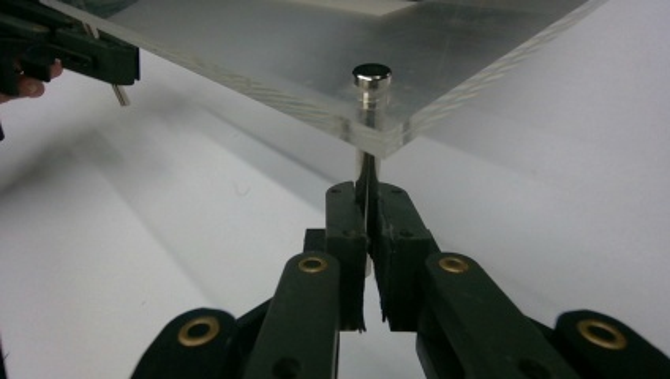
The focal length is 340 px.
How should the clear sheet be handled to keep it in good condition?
It should be held by its edges and kept away from abrasive surfaces to avoid scratches.

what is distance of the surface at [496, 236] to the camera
about 15.0 cm

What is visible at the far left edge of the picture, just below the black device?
A person's fingers

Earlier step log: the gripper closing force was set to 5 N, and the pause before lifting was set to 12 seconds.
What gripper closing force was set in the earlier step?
The gripper closing force was set to 5 N.

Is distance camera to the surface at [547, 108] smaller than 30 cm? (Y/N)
Y

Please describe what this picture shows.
A black gripper holds a shiny metal pin at the corner of a clear sheet above a white surface, while part of another black device and some fingers appear at the left.

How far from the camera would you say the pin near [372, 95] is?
about 8.3 cm

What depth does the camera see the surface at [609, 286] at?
about 12.8 cm

